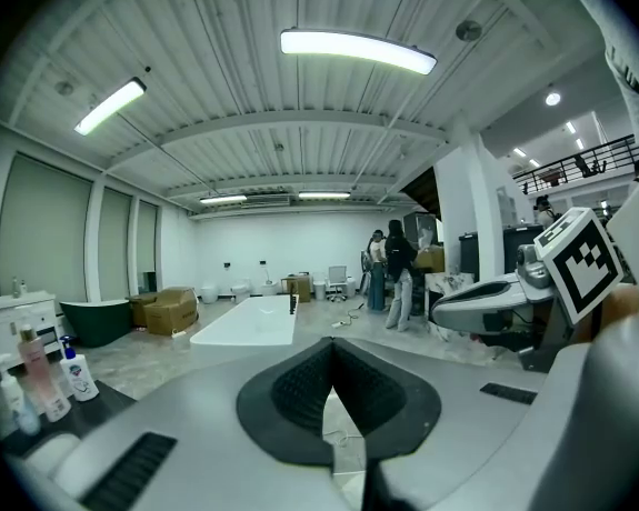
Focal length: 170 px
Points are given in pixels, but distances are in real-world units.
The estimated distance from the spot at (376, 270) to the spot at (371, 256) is 1.0 feet.
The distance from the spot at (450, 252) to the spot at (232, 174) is 14.7 feet.
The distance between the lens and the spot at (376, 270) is 10.3 feet.
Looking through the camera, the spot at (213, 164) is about 9.0 feet away.
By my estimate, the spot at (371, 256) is 10.6 feet from the camera.
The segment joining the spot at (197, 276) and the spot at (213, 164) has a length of 12.1 feet.
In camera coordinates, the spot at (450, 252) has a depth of 7.8 feet.
